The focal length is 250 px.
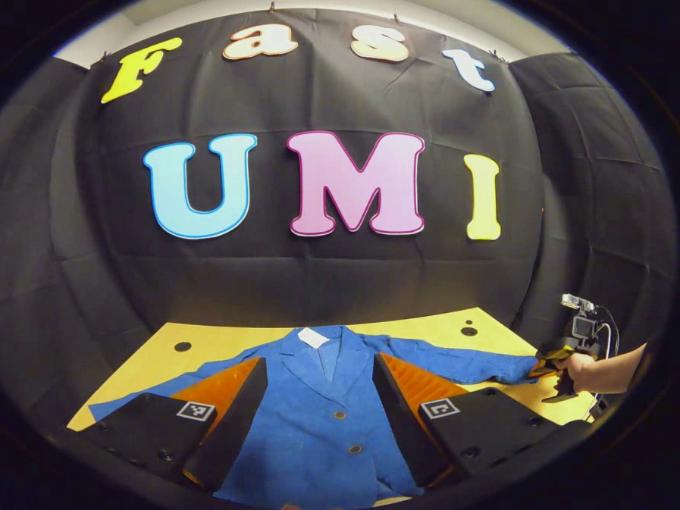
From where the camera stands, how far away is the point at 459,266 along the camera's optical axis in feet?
2.32

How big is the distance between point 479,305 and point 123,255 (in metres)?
1.25

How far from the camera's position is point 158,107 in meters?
0.42

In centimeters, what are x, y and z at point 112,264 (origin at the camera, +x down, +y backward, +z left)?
(3.6, -54.0, 75.4)

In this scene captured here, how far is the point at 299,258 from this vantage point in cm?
64.6

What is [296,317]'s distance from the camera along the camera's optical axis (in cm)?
70.6

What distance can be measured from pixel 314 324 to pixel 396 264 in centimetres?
32.5

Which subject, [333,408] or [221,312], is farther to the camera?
[221,312]

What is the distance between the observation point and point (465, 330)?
0.62 meters

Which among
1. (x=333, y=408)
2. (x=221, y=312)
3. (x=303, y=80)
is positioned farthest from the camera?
(x=221, y=312)

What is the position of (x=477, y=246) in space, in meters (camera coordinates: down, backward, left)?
(-0.031, -0.697, -0.447)

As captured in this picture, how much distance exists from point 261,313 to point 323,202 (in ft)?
1.35

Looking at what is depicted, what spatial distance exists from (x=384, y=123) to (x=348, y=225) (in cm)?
34.1

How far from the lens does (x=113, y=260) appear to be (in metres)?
0.54

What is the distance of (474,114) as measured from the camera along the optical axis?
0.55m

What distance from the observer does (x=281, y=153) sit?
1.819 ft

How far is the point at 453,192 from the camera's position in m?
0.63

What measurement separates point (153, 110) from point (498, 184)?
43.60 inches

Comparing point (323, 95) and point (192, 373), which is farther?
point (323, 95)

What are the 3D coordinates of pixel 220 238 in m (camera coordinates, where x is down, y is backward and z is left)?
(-0.052, -0.593, 0.321)

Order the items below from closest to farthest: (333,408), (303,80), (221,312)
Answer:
(333,408) → (303,80) → (221,312)

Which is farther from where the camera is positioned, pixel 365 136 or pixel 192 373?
pixel 365 136

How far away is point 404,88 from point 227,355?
971 mm
